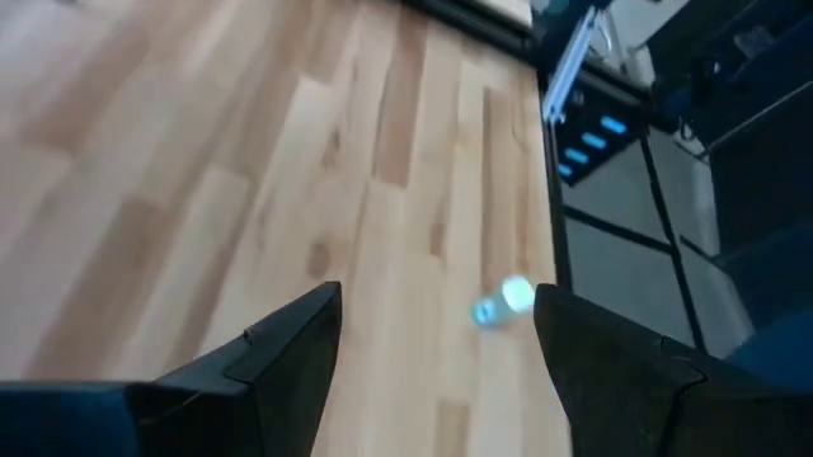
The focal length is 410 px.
Forward distance along the gripper's pointing direction, fingertips to the bottle?
20 centimetres
I need to line up with the bottle. How far sideways?
Right 7 centimetres
